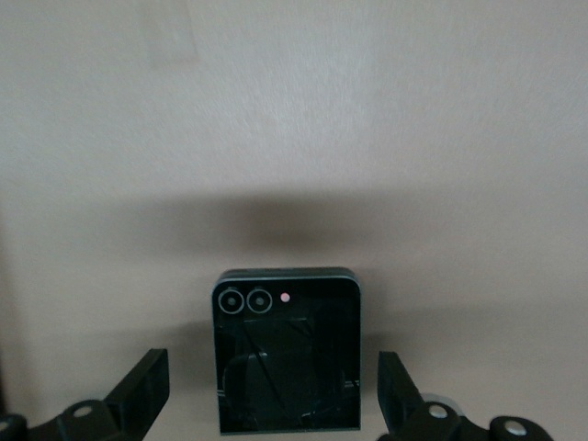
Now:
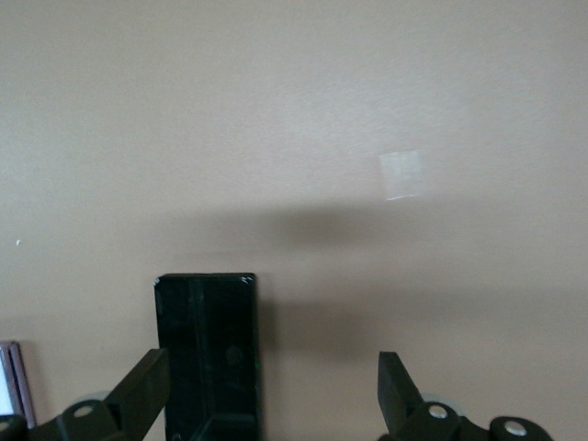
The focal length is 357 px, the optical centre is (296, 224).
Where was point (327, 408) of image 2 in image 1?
[94, 379]
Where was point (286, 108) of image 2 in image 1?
out of view
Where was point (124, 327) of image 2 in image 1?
out of view
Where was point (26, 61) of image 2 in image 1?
out of view
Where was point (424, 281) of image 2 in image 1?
[210, 191]
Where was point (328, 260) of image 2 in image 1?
[69, 162]
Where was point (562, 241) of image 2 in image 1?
[393, 129]
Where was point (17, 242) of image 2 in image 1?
out of view
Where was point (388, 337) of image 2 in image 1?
[167, 275]
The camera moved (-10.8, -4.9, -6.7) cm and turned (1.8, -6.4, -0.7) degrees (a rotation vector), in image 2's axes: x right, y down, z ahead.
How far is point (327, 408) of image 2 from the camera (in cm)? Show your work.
Same point in image 1: (94, 379)
Lens distortion: small
Corrected for the turn = (94, 379) rotated by (-1.8, 6.4, 0.7) degrees = (140, 381)
Parallax in x = 140 - 327 = -187 px
Pixels from centre = 140 - 296 = -156 px
Depth = (focal length × move right - pixels from centre × move ahead) / parallax = (357 × (-10.8) - (-156) × (-6.7)) / (-187) = (-3855.6 - 1045.2) / (-187) = -4900.8 / (-187) = 26.2 cm
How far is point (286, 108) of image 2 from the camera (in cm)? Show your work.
Same point in image 1: out of view, so can't triangulate
Depth by eye ≈ 23.0 cm
